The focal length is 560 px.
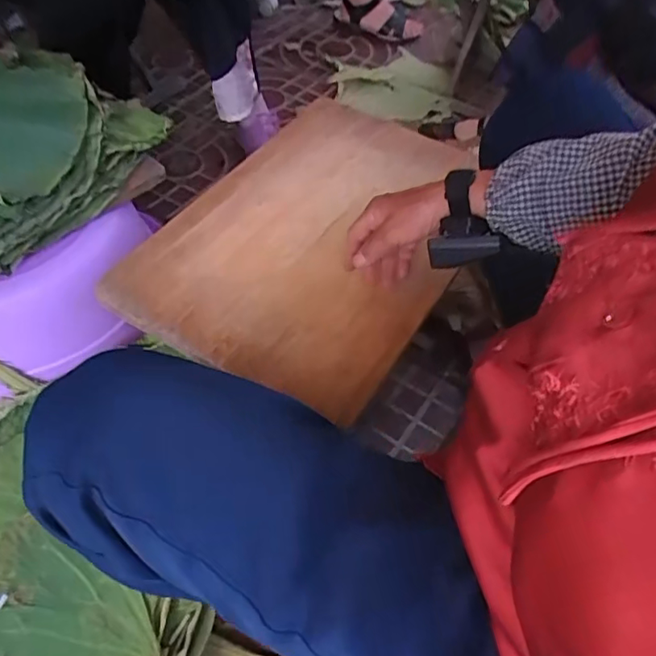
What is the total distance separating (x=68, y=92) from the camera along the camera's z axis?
82.5 centimetres

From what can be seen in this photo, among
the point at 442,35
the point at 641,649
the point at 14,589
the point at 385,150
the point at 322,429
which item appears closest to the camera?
the point at 641,649

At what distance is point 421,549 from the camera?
0.306 meters

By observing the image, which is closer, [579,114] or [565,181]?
[565,181]

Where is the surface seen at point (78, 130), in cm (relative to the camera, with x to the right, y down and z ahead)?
(-35.4, -28.1, 79.5)

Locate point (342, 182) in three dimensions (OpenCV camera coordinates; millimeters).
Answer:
(20, -199, 768)

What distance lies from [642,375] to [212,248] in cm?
51.7

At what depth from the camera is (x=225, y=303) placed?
0.619 m

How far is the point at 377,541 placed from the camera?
300 millimetres

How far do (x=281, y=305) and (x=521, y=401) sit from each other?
0.352 metres

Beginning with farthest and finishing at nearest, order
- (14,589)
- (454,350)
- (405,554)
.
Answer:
(454,350) → (14,589) → (405,554)

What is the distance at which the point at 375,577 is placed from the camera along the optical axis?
0.293m

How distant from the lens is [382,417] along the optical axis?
854 mm

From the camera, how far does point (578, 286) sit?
277 mm

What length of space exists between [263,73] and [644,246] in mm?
1354

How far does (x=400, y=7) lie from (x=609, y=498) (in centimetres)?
185.8

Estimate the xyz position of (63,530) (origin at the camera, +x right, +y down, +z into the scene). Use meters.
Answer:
(-0.160, 0.123, 0.339)

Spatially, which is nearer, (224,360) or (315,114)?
(224,360)

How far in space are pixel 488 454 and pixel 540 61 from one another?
85.5 centimetres

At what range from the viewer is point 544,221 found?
0.483m

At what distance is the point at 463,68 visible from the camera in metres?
1.376

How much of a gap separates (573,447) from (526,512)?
40 mm

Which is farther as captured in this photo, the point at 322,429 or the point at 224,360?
the point at 224,360
